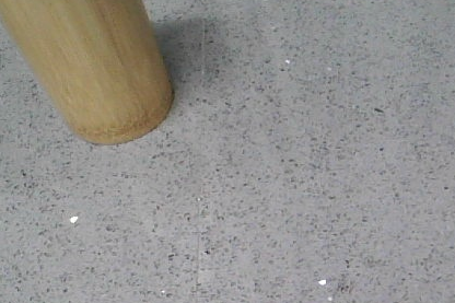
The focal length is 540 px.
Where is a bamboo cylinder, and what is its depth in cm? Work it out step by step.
Position in the image: (78, 23)
Edges: (32, 67), (141, 0)
Span in the image = sqrt((141 - 32)^2 + (67 - 0)^2) = 128 px
Real span ≈ 7.3 cm
Distance = focal length * real span / span in the image = 540 * 7.3 / 128 = 30.8 cm
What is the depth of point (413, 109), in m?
0.37
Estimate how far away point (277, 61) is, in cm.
40.1
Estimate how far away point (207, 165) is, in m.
0.35
